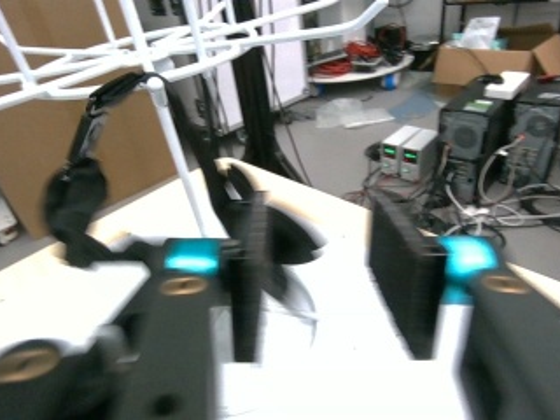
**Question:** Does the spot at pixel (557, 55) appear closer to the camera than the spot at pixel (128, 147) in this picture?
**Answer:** No

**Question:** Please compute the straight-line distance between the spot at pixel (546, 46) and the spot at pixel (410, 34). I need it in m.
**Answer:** 1.18 m

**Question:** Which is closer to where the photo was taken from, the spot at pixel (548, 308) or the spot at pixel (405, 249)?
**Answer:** The spot at pixel (548, 308)

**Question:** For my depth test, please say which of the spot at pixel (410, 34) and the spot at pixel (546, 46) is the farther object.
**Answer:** The spot at pixel (410, 34)

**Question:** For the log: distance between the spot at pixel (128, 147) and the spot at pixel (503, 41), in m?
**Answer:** 2.23 m

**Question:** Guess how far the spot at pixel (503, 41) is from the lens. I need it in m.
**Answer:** 2.27 m

